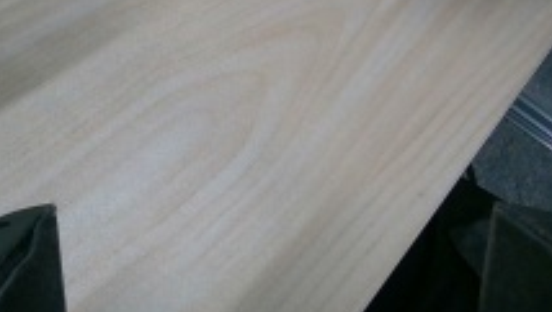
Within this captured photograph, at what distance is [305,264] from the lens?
0.445ft

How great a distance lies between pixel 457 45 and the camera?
0.667ft

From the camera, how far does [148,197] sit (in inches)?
5.22

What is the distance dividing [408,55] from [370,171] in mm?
53

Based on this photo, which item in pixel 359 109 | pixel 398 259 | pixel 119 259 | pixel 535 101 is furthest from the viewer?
pixel 535 101

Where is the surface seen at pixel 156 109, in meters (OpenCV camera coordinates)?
(-0.032, -0.012, 0.148)

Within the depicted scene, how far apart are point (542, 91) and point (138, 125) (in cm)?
143.5

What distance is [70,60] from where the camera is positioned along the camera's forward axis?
0.148 m

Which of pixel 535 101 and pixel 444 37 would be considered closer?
pixel 444 37

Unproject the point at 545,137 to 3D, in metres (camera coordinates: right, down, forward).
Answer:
(0.600, -0.038, 1.309)

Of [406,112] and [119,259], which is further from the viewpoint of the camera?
[406,112]

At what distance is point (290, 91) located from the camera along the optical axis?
16.7 centimetres

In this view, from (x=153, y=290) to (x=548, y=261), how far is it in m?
0.078

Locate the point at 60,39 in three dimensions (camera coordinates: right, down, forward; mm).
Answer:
(-59, -32, 151)

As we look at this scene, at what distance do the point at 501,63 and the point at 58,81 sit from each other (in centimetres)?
14.9

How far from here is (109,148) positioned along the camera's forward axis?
137mm

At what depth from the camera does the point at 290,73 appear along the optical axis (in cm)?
17.1

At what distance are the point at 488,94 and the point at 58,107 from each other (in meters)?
0.137

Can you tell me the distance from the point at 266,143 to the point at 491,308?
0.251 feet

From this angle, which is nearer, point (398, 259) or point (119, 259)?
point (119, 259)

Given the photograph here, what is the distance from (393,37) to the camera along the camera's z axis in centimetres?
19.5

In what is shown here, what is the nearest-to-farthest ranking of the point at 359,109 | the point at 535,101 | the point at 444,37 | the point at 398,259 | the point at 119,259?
1. the point at 119,259
2. the point at 398,259
3. the point at 359,109
4. the point at 444,37
5. the point at 535,101

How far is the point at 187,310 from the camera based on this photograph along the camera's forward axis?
0.120m
